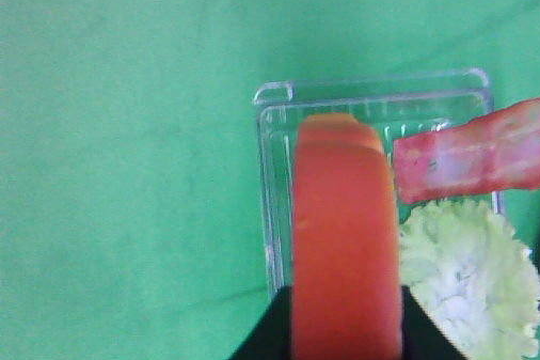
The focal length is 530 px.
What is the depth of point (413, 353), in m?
0.089
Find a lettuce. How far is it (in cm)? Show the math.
Position in the image: (473, 277)
Edge pixels: (418, 207), (536, 353)
Apparent size = √((536 − 418)² + (353 − 207)²) = 188 px
True size ≈ 10.3 cm
Distance from the camera = focal length × true size ÷ apparent size = 530 × 10.3 ÷ 188 = 29.0 cm
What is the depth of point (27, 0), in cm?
30.7
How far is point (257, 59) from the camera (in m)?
0.324
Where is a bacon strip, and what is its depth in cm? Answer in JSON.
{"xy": [513, 146], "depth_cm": 27.3}
